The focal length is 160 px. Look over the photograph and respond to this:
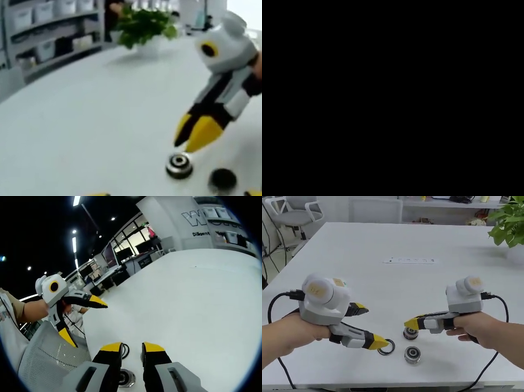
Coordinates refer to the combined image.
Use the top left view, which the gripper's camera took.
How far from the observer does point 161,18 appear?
763 mm

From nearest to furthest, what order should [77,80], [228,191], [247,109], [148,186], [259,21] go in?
[228,191]
[148,186]
[247,109]
[77,80]
[259,21]

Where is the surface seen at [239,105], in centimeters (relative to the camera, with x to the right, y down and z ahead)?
(12.5, 0.6, 15.9)

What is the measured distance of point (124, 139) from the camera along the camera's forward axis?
31.9 centimetres

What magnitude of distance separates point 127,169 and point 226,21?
0.885 ft

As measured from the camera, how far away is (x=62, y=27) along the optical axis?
94.13 inches

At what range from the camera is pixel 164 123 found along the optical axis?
34.4cm

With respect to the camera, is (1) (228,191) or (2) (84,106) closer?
(1) (228,191)

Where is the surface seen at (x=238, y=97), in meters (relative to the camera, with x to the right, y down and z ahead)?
(0.122, -0.004, 0.157)

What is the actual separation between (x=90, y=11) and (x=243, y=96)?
8.054 ft

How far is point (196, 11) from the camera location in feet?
13.802

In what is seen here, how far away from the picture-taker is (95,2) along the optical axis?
222.5 cm

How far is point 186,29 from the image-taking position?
213.6 cm

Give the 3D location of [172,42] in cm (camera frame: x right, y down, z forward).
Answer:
(34.6, -51.1, 136.7)

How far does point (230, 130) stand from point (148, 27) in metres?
0.662

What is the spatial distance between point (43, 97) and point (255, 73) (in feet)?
2.365

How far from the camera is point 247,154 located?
0.217 meters

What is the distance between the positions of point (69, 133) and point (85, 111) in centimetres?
9.6

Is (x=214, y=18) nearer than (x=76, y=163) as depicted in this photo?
No

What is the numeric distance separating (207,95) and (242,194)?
159 mm

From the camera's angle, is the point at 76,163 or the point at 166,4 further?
the point at 166,4

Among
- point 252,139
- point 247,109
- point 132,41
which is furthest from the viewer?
point 132,41

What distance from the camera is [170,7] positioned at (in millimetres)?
3825
